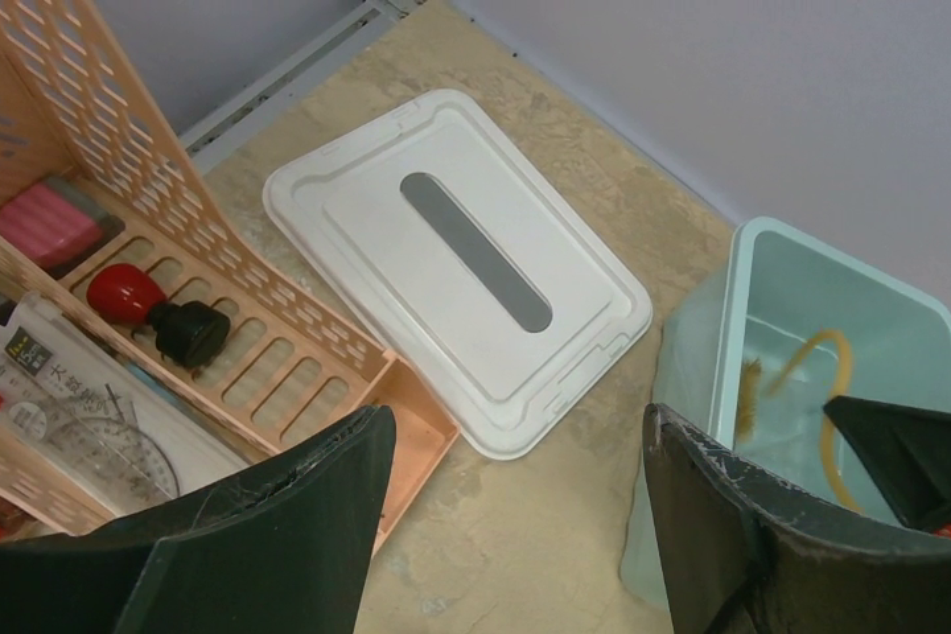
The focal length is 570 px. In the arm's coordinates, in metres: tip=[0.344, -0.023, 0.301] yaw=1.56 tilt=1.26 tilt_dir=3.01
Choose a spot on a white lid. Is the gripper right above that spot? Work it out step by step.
White lid: at (461, 258)
Going straight down, the gripper lands at: (389, 512)
Error right in the picture: about 0.033 m
Error up in the picture: about 0.196 m
Picture right, in the arm's axes = (cos(yaw), sin(yaw)) = (cos(1.56), sin(1.56)) = (0.011, 1.000)
Picture up, in the arm's axes = (-sin(yaw), cos(yaw)) = (-1.000, 0.011)
Move = error right * picture right + error up * picture up = 0.033 * (0.011, 1.000) + 0.196 * (-1.000, 0.011) = (-0.196, 0.035) m
Goal = tip + move = (0.344, -0.023) + (-0.196, 0.035) = (0.148, 0.012) m
Distance to move = sqrt((-0.196)^2 + 0.035^2) = 0.199 m
Lined up (within 0.02 m)? 0.199 >= 0.02, so no
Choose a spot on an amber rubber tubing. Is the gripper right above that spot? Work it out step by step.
Amber rubber tubing: at (831, 336)
Going straight down, the gripper lands at: (389, 512)
Error right in the picture: about 0.361 m
Error up in the picture: about 0.156 m
Picture right, in the arm's axes = (cos(yaw), sin(yaw)) = (cos(1.56), sin(1.56)) = (0.011, 1.000)
Picture up, in the arm's axes = (-sin(yaw), cos(yaw)) = (-1.000, 0.011)
Move = error right * picture right + error up * picture up = 0.361 * (0.011, 1.000) + 0.156 * (-1.000, 0.011) = (-0.152, 0.363) m
Goal = tip + move = (0.344, -0.023) + (-0.152, 0.363) = (0.192, 0.340) m
Distance to move = sqrt((-0.152)^2 + 0.363^2) = 0.394 m
Lined up (within 0.02 m)? 0.394 >= 0.02, so no
